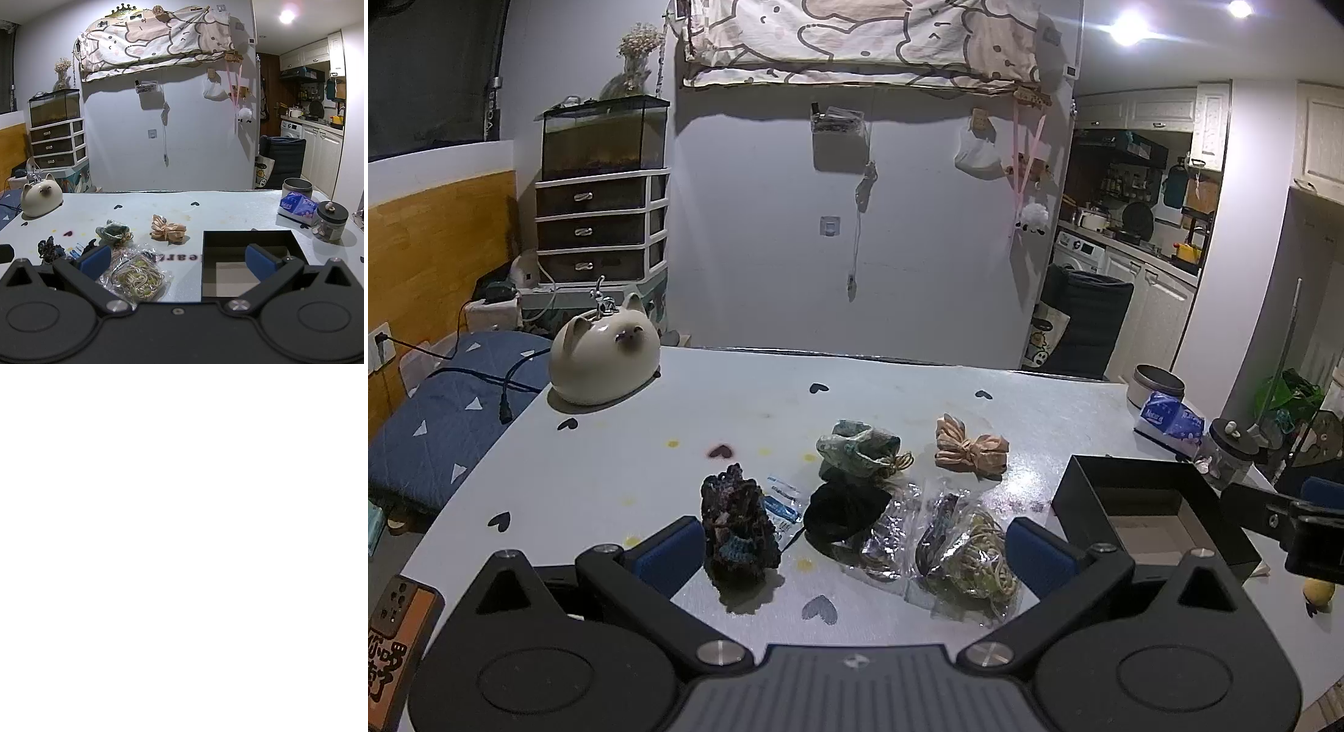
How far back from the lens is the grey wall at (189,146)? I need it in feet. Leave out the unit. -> 4.4
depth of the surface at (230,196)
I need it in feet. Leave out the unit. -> 2.4
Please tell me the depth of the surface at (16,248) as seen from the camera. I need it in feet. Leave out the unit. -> 1.5
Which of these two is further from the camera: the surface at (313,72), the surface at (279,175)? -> surface at (313,72)
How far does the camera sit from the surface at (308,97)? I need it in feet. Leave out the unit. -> 8.9
